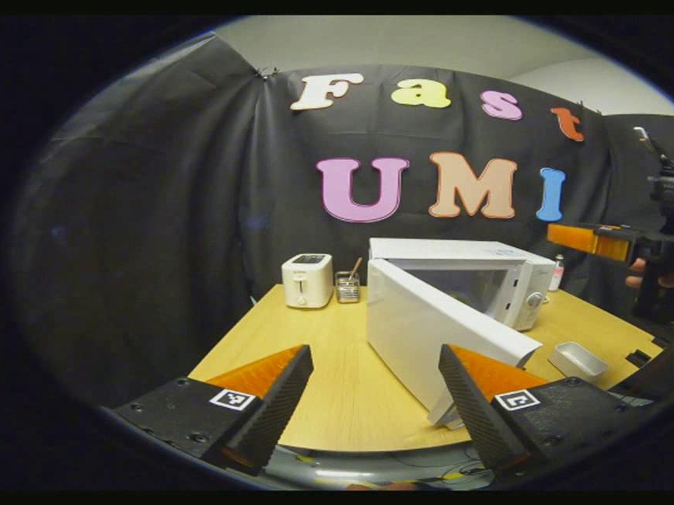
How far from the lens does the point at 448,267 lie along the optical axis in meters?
0.469

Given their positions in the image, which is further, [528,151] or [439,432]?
[528,151]

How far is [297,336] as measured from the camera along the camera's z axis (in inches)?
21.99

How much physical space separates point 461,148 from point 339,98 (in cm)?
50.2

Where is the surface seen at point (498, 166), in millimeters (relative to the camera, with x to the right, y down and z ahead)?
(596, -382, 743)

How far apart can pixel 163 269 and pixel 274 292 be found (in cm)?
40.6

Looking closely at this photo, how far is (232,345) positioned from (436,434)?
1.538ft

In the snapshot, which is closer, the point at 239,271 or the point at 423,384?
the point at 423,384

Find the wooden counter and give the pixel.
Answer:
[316,346]

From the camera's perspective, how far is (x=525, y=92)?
0.625 metres

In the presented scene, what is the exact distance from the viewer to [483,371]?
0.096 meters

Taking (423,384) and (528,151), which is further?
(528,151)

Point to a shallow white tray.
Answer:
(577, 359)

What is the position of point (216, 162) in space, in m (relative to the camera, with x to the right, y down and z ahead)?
(-0.446, -0.361, 0.767)

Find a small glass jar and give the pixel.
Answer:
(347, 287)

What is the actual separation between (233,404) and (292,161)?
0.891 metres

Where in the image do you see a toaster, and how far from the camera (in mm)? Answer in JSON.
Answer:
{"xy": [307, 280], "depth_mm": 682}

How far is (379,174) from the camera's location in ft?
2.670

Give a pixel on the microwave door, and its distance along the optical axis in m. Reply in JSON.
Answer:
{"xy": [424, 339], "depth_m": 0.285}

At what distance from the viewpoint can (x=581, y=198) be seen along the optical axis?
63.9 cm

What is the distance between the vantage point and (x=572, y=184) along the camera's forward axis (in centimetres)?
67.0

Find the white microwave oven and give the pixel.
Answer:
[471, 273]

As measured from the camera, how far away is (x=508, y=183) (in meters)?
0.753
